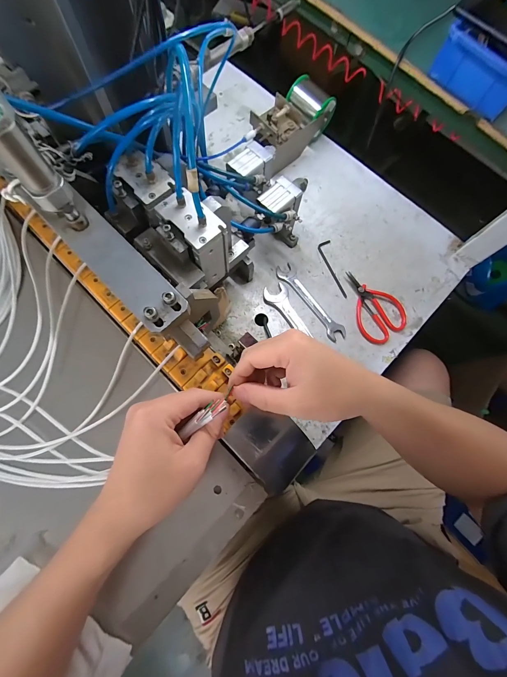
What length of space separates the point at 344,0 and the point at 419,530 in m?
0.918

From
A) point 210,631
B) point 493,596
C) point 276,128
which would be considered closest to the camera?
point 493,596

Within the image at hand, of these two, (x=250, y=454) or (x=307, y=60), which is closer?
(x=250, y=454)

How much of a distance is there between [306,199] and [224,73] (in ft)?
1.187

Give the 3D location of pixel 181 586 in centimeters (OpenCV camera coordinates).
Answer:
(-6.6, 22.8, 25.8)

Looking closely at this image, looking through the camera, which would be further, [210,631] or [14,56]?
[210,631]

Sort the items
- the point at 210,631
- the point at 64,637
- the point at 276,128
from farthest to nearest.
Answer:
the point at 276,128 → the point at 210,631 → the point at 64,637

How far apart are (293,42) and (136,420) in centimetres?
208.2

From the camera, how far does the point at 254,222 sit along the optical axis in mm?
404

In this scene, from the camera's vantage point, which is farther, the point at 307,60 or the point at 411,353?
the point at 307,60

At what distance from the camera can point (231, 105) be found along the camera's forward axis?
617 millimetres

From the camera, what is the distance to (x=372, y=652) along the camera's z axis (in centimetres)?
22.5

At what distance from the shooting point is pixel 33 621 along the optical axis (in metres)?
0.175

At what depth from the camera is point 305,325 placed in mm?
465

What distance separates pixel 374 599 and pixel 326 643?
0.058 meters

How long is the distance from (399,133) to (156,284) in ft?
5.445

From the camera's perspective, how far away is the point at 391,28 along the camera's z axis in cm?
49.3

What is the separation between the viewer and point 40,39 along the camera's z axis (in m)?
0.255

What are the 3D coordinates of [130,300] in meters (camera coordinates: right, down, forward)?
(-0.107, -0.033, 0.244)

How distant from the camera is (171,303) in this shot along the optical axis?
24.2 centimetres

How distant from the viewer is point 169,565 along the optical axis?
0.262 meters

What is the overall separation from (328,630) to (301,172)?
2.192 feet

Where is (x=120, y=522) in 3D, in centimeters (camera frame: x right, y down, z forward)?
(-8.6, 12.0, 18.3)
